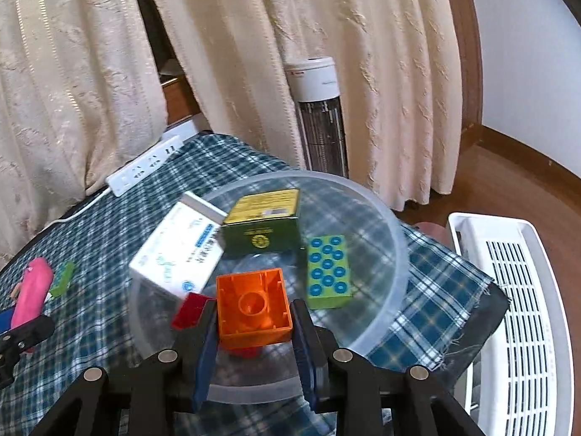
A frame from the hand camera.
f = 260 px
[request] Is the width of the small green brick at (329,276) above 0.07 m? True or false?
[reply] false
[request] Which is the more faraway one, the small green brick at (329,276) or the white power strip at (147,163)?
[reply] the white power strip
